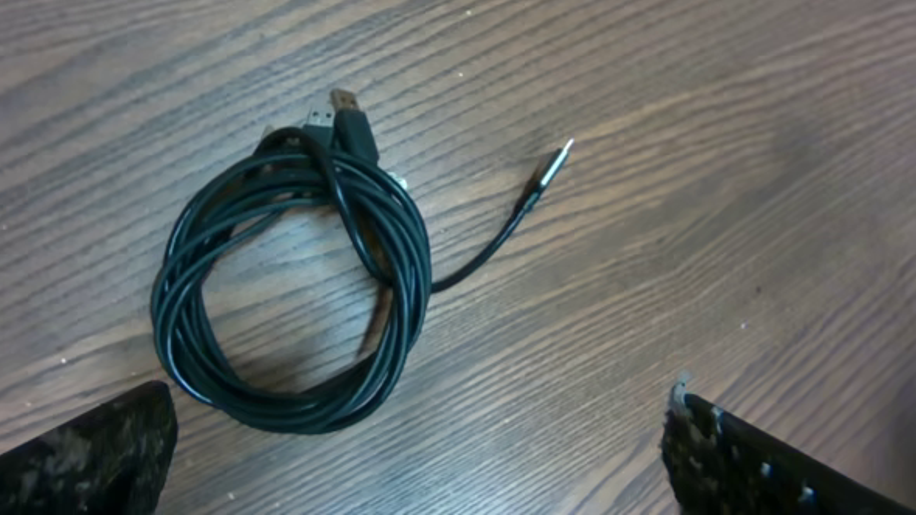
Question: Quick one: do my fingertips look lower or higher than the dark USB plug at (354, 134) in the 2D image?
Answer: Lower.

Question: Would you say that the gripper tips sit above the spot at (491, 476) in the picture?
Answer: Yes.

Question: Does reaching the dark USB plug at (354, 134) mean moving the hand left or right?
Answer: left

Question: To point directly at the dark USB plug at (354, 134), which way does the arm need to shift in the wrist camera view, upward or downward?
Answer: up

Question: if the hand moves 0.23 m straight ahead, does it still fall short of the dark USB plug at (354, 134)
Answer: No.

